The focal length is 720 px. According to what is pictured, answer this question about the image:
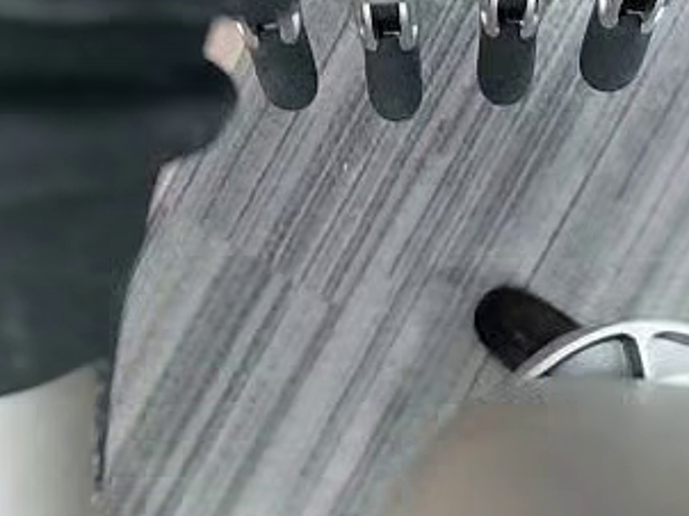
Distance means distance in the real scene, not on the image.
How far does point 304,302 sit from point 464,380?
155 mm

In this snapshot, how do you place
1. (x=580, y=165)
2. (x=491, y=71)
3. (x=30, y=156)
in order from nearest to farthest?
(x=30, y=156), (x=491, y=71), (x=580, y=165)

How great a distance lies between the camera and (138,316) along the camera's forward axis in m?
0.676

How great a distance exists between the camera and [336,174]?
646 millimetres

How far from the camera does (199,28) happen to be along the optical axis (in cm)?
6.8

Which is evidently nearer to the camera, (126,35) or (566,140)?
(126,35)

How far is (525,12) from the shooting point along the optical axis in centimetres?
15.3

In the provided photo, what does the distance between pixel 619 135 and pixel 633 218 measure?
70 mm

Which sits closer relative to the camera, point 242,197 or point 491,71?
point 491,71

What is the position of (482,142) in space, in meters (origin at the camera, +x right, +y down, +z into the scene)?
(0.120, -0.101, 0.622)

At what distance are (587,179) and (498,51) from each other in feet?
1.524

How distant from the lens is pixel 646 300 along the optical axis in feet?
1.922

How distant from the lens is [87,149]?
0.061 m

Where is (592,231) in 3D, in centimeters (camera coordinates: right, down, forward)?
(20.7, -2.2, 59.8)

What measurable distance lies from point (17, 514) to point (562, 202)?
577 millimetres

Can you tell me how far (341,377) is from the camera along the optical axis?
0.630 m

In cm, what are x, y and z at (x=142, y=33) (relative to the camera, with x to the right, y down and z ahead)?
(-1.7, -1.9, 6.2)

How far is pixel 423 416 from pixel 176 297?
24.8cm

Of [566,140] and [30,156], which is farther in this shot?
[566,140]

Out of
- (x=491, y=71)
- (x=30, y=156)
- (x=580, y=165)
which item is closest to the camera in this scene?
(x=30, y=156)

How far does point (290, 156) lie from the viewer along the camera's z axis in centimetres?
65.6

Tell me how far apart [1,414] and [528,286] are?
22.35 inches

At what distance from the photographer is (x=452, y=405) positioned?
23.95 inches
